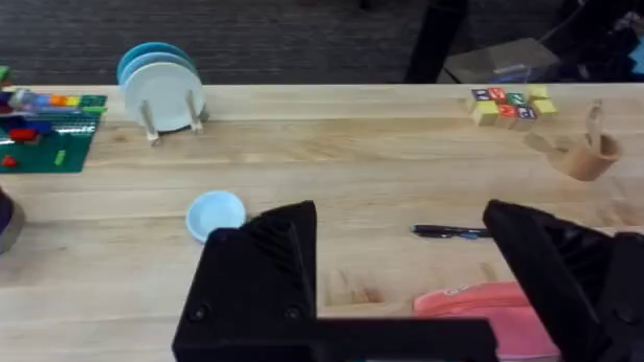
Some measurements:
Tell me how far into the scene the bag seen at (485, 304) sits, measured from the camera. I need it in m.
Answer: 0.43
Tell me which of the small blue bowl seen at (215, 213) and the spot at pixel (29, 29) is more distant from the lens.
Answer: spot at pixel (29, 29)
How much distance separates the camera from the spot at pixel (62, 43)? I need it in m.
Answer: 1.96
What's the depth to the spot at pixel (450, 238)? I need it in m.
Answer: 0.55
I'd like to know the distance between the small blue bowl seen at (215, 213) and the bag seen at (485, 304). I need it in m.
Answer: 0.36
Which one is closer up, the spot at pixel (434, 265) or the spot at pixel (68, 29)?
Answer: spot at pixel (434, 265)
